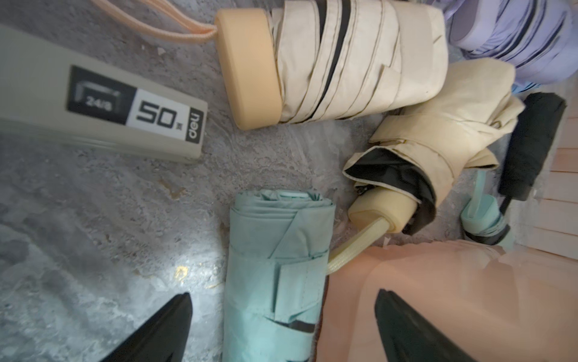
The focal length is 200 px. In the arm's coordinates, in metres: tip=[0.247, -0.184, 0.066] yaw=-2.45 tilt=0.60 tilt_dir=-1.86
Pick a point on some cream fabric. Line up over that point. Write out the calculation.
Cream fabric: at (392, 57)
Spot straight below the gripper: (270, 282)
Error right in the image: about 0.079 m
Error up in the image: about 0.117 m
Image right, in the arm's axes = (cos(yaw), sin(yaw)) = (cos(-2.45), sin(-2.45)) = (-0.770, -0.638)
Image up, in the arm's axes = (-sin(yaw), cos(yaw)) = (0.638, -0.770)
Move = error right * image right + error up * image up = 0.079 * (-0.770, -0.638) + 0.117 * (0.638, -0.770) = (0.014, -0.140) m
New position = tip + move = (0.247, -0.184) + (0.014, -0.140) = (0.261, -0.324) m
Length of the move = sqrt(0.014^2 + (-0.140)^2) = 0.141 m
Lined up before the move (within 0.02 m)? 0.141 >= 0.02, so no
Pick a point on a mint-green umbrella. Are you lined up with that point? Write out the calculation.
Mint-green umbrella: at (281, 223)
Spot straight below the gripper: (270, 282)
Error right in the image: about 0.007 m
Error up in the image: about 0.029 m
Image right, in the arm's axes = (cos(yaw), sin(yaw)) = (cos(-2.45), sin(-2.45)) = (-0.770, -0.638)
Image up, in the arm's axes = (-sin(yaw), cos(yaw)) = (0.638, -0.770)
Move = error right * image right + error up * image up = 0.007 * (-0.770, -0.638) + 0.029 * (0.638, -0.770) = (0.013, -0.027) m
New position = tip + move = (0.247, -0.184) + (0.013, -0.027) = (0.260, -0.211) m
Length of the move = sqrt(0.013^2 + (-0.027)^2) = 0.030 m
Lined up (within 0.02 m)? 0.030 >= 0.02, so no
